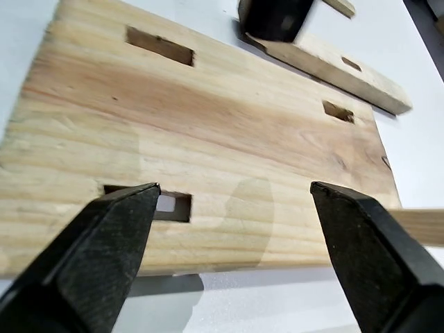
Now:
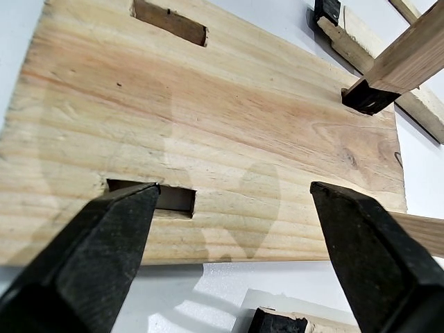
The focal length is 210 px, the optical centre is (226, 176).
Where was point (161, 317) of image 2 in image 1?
out of view
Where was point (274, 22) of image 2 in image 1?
hidden
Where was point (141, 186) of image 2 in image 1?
on the gripper
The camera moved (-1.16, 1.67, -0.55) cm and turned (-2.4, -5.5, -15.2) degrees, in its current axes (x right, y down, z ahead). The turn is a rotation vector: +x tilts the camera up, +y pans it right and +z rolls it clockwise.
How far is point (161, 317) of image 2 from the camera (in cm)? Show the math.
Same point in image 1: out of view, so can't triangulate
Estimated depth ~ 10.4 cm
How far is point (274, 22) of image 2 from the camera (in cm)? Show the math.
Same point in image 1: hidden, so can't triangulate
Estimated depth ~ 18.9 cm
